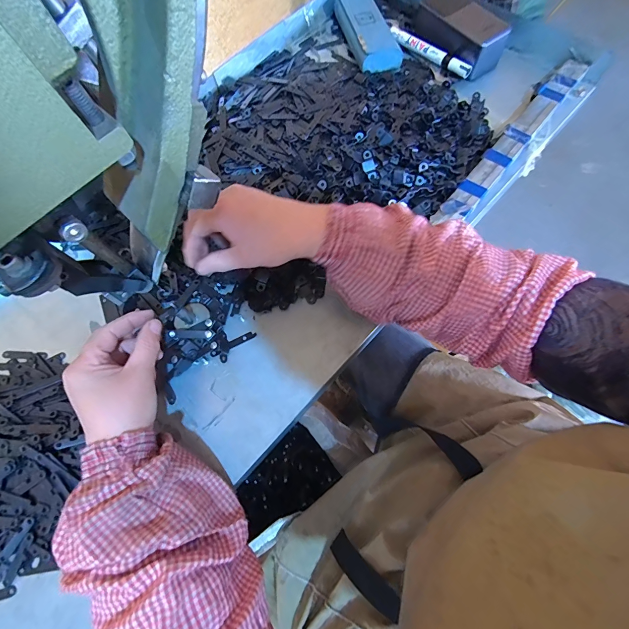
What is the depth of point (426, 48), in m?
0.470
